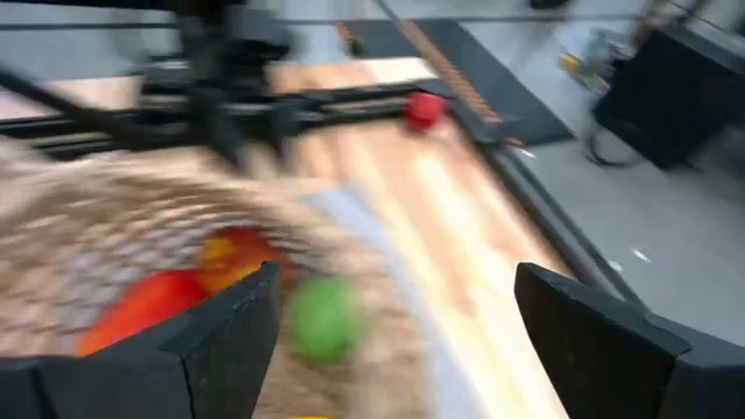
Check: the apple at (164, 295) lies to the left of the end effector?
Yes
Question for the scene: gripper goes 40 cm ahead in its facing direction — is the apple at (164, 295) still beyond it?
No
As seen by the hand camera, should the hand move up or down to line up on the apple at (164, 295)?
Down
